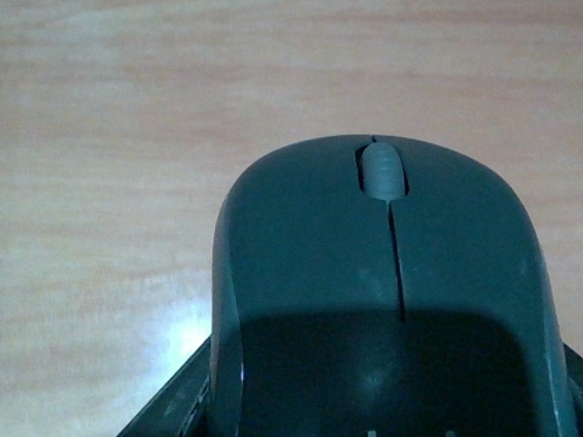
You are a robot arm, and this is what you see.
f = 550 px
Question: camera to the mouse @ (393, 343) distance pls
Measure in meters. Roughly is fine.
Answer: Approx. 0.07 meters

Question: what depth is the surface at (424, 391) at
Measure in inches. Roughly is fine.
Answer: Approx. 3 inches

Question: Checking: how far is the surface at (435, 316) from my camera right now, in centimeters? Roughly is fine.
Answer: Approx. 7 centimeters

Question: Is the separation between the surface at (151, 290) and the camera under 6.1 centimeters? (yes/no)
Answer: No

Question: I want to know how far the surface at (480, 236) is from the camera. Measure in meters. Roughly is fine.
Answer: Approx. 0.08 meters

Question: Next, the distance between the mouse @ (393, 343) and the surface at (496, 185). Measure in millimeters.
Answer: Approx. 39 millimeters

